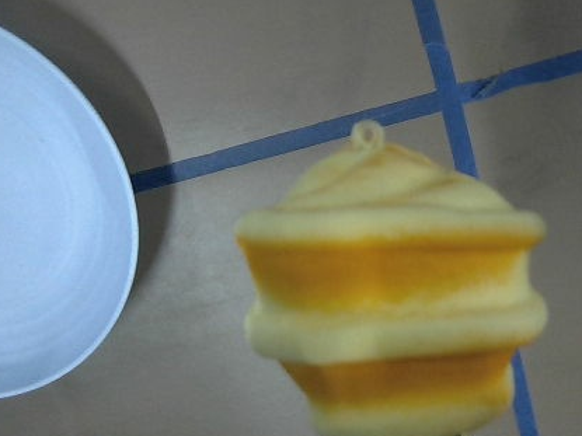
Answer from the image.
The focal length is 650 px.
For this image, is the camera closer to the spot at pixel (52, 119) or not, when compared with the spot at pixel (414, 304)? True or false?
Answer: false
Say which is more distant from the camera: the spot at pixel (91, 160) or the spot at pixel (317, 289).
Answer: the spot at pixel (91, 160)
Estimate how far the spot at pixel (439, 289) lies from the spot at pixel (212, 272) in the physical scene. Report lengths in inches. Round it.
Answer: 10 inches
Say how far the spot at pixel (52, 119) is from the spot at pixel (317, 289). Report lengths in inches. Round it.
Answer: 10 inches
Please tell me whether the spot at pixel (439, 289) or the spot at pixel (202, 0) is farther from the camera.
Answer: the spot at pixel (202, 0)
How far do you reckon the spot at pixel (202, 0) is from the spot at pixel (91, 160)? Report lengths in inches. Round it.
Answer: 4 inches
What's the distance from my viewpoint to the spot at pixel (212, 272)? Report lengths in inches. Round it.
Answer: 14 inches
